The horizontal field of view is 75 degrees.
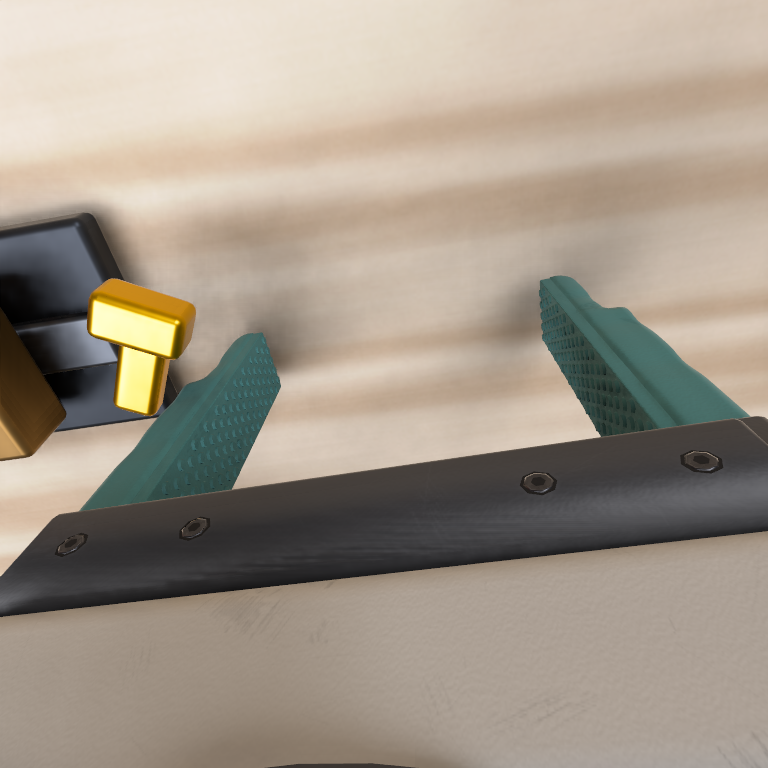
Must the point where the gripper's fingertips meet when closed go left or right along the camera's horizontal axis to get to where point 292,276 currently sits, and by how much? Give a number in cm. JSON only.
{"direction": "left", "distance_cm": 4.0}

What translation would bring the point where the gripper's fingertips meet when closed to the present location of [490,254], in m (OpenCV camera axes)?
(0.032, -0.029, -0.007)

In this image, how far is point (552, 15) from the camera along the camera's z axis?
0.461 ft

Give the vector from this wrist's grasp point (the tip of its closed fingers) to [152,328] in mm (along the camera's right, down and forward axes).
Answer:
(-70, 2, -48)

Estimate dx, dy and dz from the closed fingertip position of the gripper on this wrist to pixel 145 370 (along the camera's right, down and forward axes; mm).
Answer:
(-80, 14, -32)

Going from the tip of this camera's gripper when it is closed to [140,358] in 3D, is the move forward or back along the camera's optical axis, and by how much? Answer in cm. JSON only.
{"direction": "back", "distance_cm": 3.4}

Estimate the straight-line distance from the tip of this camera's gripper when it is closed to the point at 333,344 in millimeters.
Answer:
29

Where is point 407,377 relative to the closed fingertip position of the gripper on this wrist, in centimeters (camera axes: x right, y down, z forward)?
(0.3, 1.5, 2.1)

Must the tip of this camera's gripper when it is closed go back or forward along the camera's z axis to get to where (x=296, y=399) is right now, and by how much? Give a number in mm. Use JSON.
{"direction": "forward", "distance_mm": 26}

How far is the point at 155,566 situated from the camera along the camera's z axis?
6.9 cm

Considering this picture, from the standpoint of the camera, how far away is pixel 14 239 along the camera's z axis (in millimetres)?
160

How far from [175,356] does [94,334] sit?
0.071 feet

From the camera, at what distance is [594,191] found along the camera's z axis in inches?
6.56

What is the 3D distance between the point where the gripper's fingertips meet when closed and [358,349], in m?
0.02

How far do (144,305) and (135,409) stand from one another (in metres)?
0.04

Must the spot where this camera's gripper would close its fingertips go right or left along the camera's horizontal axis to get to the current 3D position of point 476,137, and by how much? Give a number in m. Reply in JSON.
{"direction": "right", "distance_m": 0.023}

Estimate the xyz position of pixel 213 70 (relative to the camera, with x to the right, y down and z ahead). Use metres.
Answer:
(-0.050, -0.092, 0.146)

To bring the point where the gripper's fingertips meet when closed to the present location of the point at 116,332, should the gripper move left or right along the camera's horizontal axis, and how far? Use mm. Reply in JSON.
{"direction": "left", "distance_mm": 80}

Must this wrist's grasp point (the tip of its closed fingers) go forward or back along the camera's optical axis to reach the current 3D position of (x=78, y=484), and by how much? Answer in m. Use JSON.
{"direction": "forward", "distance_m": 0.050}
